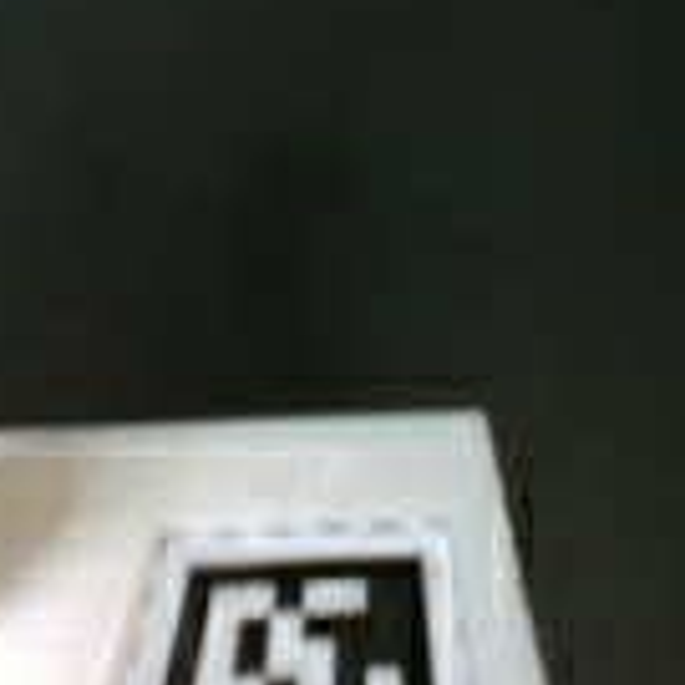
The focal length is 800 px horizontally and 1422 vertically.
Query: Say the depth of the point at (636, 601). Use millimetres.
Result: The depth is 143 millimetres.
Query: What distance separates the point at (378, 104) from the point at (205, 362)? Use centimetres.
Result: Straight line: 3.7 centimetres.
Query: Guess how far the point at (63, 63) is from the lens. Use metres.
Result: Around 0.126 metres.
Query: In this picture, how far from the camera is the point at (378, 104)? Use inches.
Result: I'd estimate 5.0 inches.
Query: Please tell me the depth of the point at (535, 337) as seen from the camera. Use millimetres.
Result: The depth is 134 millimetres.
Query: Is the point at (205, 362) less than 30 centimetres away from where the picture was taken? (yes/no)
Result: Yes.
